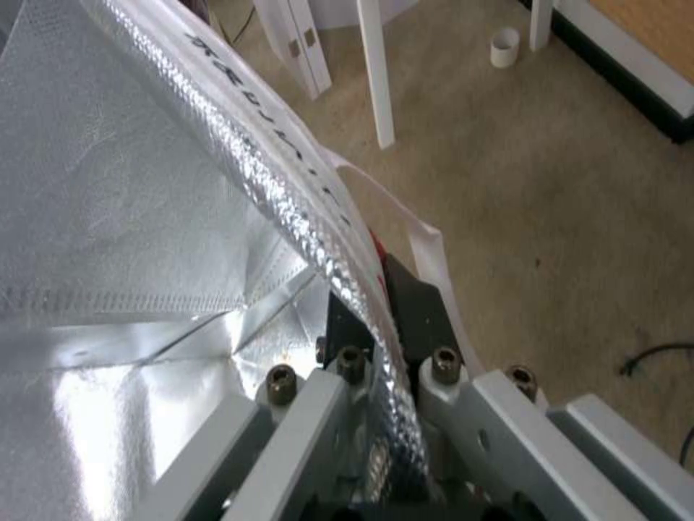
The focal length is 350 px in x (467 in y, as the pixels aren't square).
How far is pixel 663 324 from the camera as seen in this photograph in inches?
28.06

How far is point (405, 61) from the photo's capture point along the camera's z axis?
1.252m

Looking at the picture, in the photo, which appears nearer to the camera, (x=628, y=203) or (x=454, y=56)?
(x=628, y=203)

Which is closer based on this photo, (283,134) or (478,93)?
(283,134)

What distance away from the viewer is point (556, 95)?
100.2 centimetres

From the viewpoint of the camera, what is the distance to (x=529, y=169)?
3.089ft

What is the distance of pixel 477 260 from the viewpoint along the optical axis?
891 mm

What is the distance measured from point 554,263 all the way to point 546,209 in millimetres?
118

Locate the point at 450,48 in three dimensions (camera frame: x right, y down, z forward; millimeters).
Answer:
(360, -551, 1205)

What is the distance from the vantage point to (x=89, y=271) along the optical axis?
0.556ft

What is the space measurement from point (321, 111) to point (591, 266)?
0.928 meters

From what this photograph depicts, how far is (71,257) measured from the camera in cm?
16.3

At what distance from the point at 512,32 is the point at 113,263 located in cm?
123.1

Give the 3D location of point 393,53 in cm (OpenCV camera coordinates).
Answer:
(17.2, -57.4, 128.4)

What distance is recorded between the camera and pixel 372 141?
1156 millimetres

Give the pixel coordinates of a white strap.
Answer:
(426,250)

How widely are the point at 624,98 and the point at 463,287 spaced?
595mm

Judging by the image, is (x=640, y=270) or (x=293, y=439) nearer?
(x=293, y=439)
